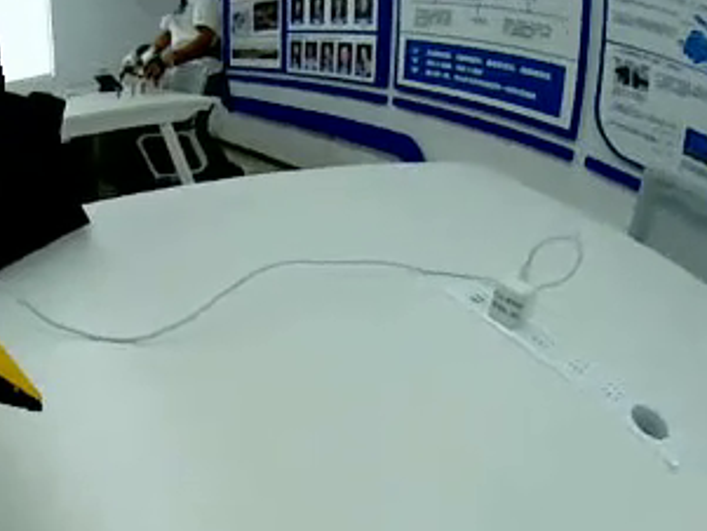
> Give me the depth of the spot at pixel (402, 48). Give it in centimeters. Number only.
272.3
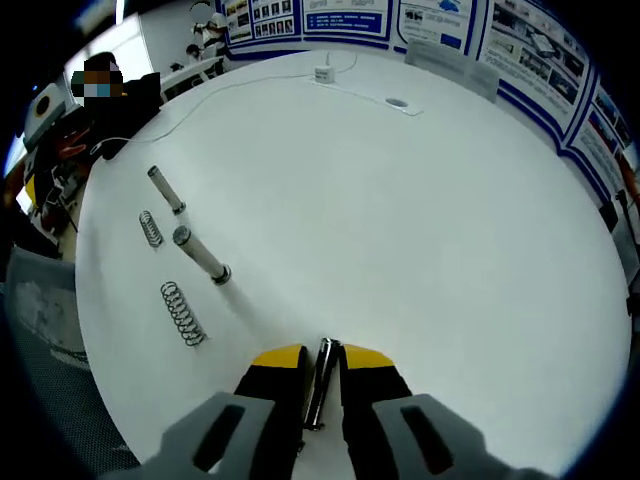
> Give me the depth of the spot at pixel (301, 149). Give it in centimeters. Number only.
21.8
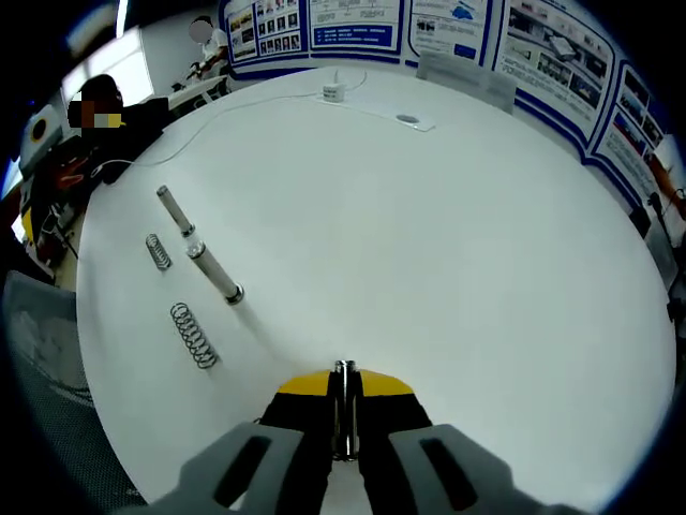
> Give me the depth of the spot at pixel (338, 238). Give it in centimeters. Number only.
17.9
